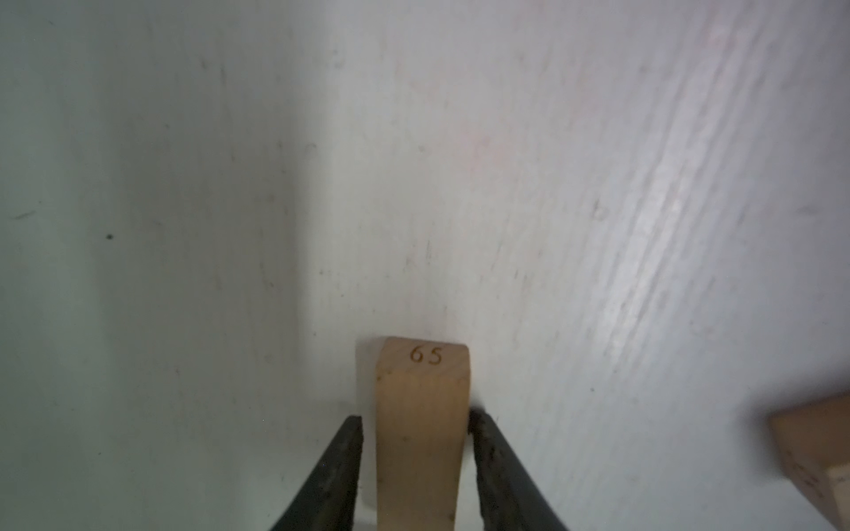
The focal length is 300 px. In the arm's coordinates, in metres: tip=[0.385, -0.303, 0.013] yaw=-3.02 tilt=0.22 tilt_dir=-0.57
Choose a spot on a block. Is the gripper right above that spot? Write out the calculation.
Block: pixel (423, 369)
Going straight down, the gripper lands at: (422, 430)
Offset right in the picture ~ 0.003 m
Offset up in the picture ~ 0.029 m
Picture right, in the arm's axes = (cos(yaw), sin(yaw)) = (cos(-3.02), sin(-3.02)) = (-0.993, -0.121)
Picture up, in the arm's axes = (-sin(yaw), cos(yaw)) = (0.121, -0.993)
Move = offset right * picture right + offset up * picture up = 0.003 * (-0.993, -0.121) + 0.029 * (0.121, -0.993) = (0.001, -0.029) m
Goal = tip + move = (0.385, -0.303) + (0.001, -0.029) = (0.386, -0.332) m
Length of the move = sqrt(0.001**2 + (-0.029)**2) = 0.029 m
Lined up (within 0.02 m)? 0.029 >= 0.02, so no
